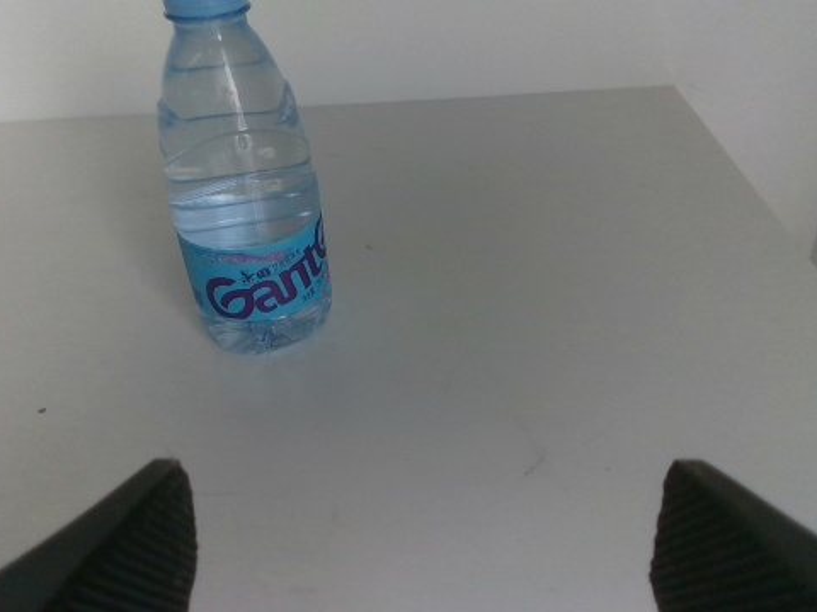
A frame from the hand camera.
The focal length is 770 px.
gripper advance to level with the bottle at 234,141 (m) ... 0.216
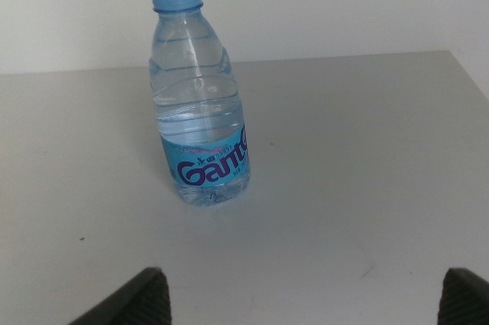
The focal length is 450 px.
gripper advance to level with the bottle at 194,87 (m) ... 0.216
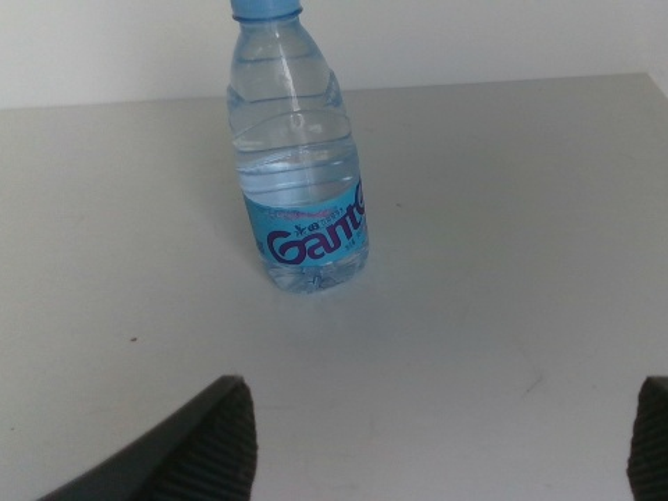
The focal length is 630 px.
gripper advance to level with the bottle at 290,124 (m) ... 0.216
